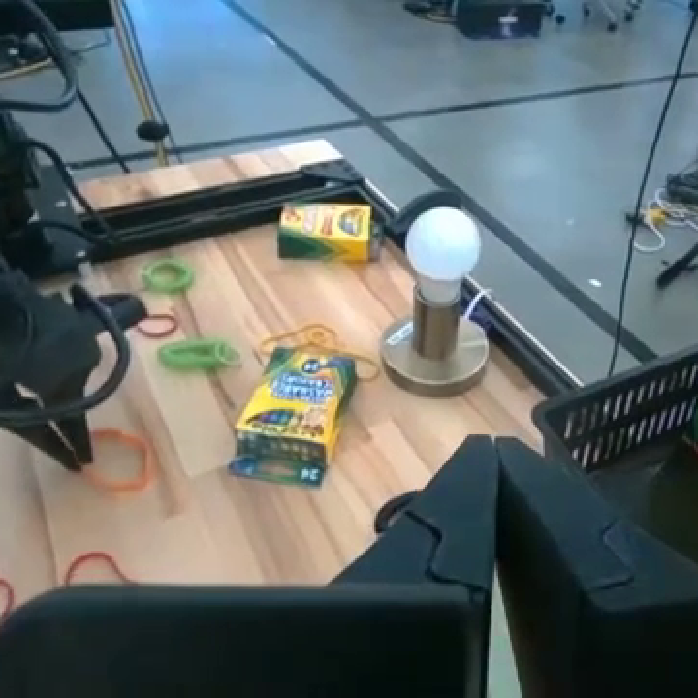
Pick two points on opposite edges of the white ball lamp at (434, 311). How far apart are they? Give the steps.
True size ≈ 15.9 cm
Endpoints: (434, 208), (434, 396)
Size in the image = 396 - 208 = 188 px
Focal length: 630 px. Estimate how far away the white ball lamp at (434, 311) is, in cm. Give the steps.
Depth = focal length × true size / size in the image = 630 × 15.9 / 188 = 53.3 cm
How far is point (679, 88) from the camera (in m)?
3.85
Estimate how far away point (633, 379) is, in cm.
28.0
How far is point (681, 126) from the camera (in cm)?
336.0
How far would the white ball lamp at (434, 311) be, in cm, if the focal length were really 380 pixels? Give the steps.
Depth = focal length × true size / size in the image = 380 × 15.9 / 188 = 32.1 cm
